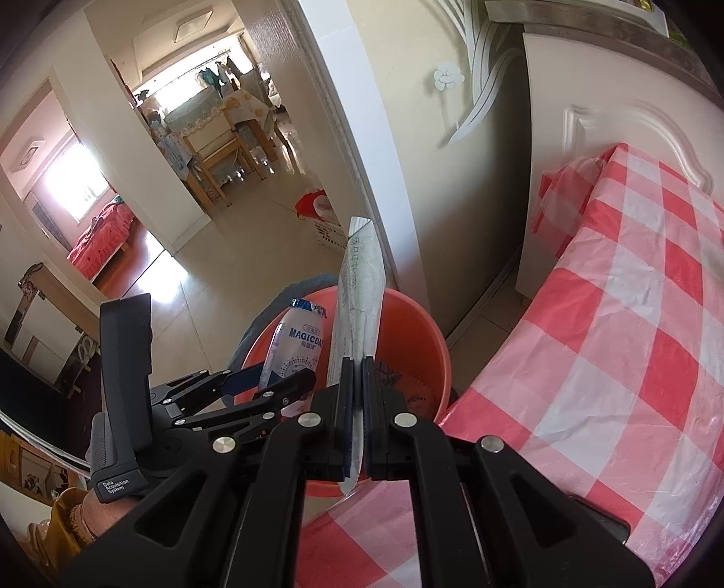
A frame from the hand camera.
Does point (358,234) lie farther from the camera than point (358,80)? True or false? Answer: False
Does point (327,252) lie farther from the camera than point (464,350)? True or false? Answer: True
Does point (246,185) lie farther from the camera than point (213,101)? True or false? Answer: True
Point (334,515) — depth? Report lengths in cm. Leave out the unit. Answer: 12
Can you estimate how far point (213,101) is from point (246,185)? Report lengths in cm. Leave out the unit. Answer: 83
